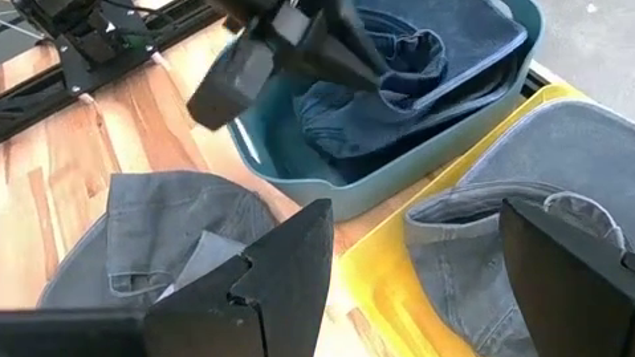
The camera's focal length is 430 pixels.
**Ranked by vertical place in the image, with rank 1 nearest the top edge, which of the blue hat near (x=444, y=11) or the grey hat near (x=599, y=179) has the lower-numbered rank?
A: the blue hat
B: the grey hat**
A

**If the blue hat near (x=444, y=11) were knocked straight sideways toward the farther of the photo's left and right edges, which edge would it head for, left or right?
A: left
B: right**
A

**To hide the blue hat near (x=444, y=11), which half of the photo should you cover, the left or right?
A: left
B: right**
B

